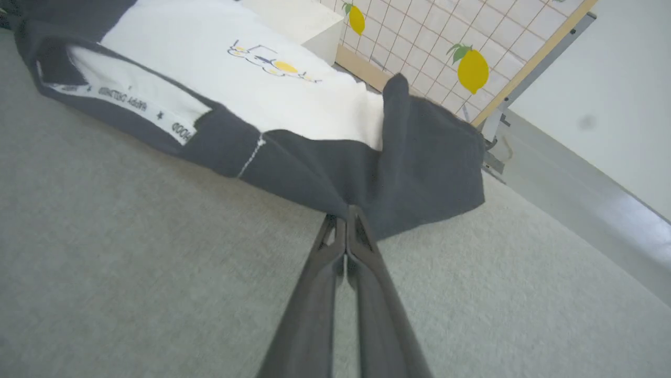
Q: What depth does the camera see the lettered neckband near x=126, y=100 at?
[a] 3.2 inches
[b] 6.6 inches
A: [b]
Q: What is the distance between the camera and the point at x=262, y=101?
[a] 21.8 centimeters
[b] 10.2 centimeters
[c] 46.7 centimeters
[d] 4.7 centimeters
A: [a]
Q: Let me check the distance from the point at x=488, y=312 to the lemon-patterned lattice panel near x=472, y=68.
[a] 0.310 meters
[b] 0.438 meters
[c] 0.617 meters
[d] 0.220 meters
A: [c]
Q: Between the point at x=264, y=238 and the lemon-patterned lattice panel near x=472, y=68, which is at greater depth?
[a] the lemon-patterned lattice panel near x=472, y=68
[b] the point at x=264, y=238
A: [a]
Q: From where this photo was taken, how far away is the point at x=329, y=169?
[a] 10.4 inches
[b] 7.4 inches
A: [b]
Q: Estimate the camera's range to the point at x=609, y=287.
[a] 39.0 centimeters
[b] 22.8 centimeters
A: [b]
